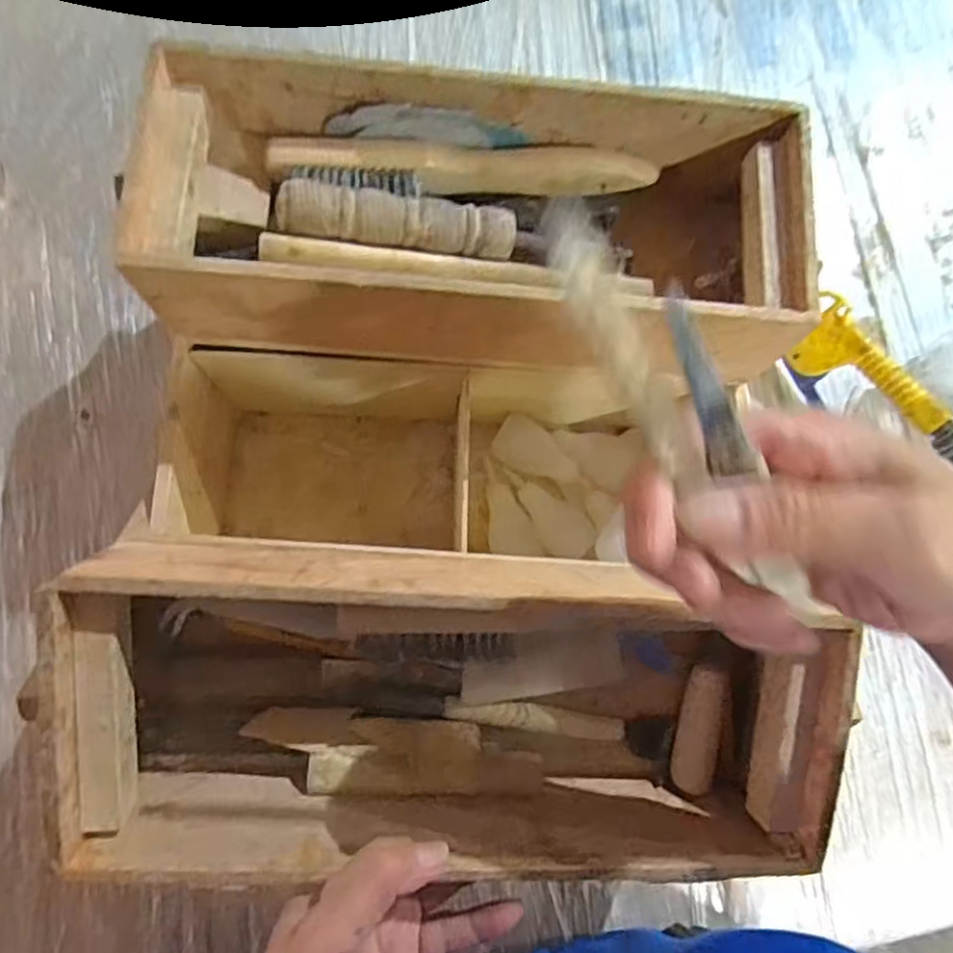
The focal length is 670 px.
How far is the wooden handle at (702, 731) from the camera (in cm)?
33.4
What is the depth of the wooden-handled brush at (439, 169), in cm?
34.4
